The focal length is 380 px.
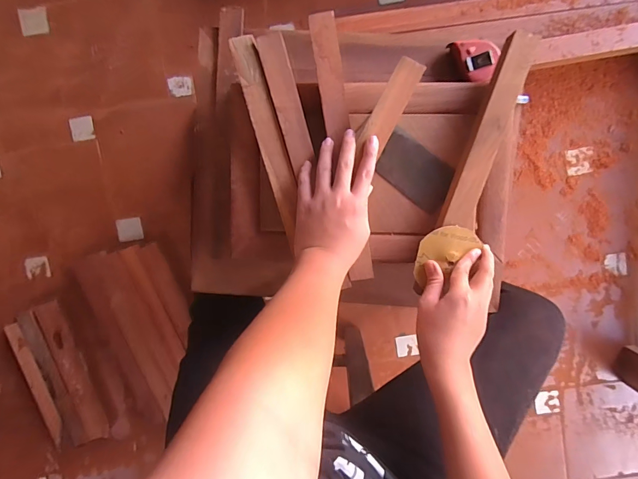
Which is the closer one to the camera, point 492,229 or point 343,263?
point 343,263

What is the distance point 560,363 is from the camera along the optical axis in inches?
43.33

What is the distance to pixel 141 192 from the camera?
1.11 m

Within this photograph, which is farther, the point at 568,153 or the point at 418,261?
the point at 568,153

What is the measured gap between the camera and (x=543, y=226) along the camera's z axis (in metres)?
1.05

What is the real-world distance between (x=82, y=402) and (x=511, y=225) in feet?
4.45

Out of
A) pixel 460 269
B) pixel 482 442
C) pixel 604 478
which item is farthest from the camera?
pixel 604 478

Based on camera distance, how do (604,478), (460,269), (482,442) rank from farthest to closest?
(604,478)
(460,269)
(482,442)

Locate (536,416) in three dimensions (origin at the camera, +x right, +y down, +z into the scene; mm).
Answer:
(644, 525, 1112)

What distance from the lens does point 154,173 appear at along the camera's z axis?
1.11 m

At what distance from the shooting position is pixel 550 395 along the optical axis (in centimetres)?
110.1

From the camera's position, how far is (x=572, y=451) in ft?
3.66

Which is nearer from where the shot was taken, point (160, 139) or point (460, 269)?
point (460, 269)

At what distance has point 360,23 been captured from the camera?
97.9 centimetres

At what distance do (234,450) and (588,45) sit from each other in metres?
1.14

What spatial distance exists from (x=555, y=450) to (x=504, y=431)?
860mm

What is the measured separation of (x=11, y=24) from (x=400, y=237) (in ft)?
4.44

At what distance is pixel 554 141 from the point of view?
3.390 feet

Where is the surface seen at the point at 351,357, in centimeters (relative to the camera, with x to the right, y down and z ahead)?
(8.3, 29.9, 95.4)

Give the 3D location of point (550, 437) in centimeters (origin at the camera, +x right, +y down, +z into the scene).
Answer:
(68.1, 58.0, 110.4)

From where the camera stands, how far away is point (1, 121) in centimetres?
115.5

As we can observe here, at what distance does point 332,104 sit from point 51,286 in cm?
109.2

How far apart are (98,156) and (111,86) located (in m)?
0.21
